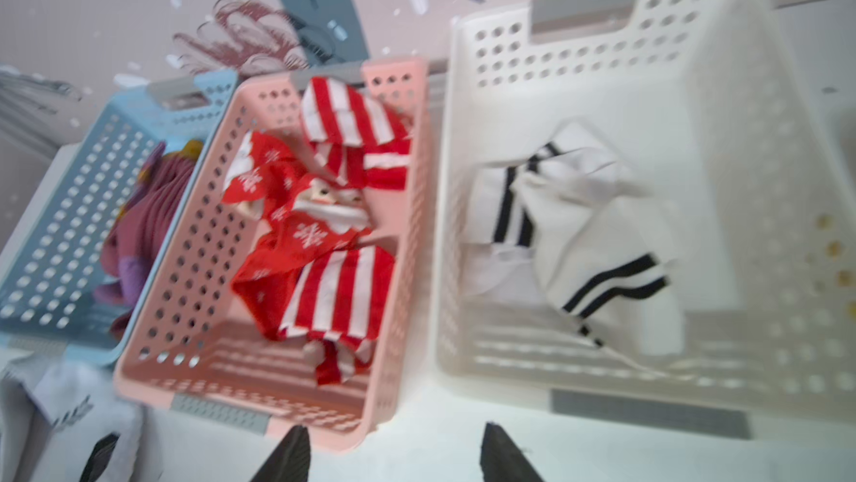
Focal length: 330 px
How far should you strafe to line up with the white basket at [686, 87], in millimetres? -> right by 258mm
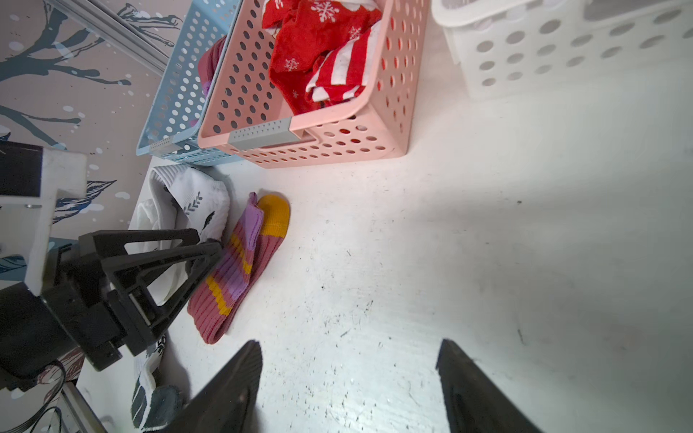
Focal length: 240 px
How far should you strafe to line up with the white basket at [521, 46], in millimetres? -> right by 96mm
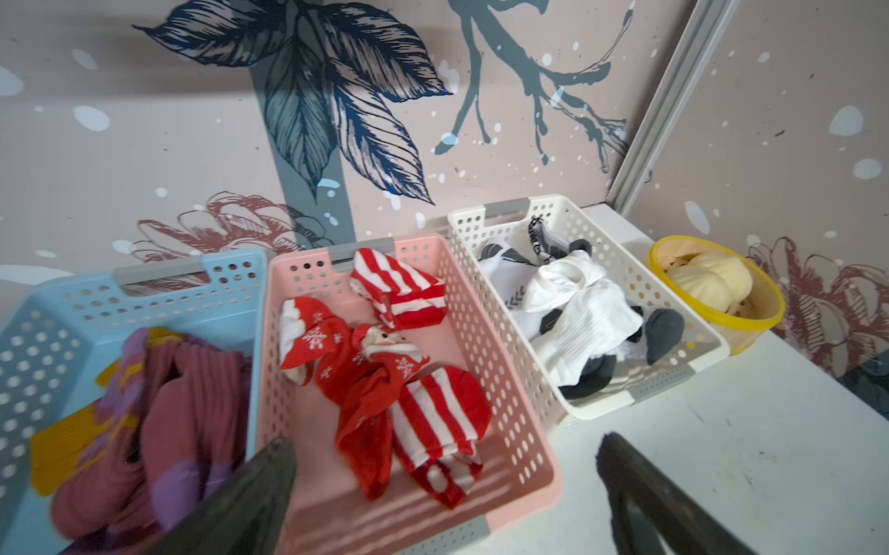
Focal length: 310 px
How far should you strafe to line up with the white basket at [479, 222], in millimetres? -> right by 57mm
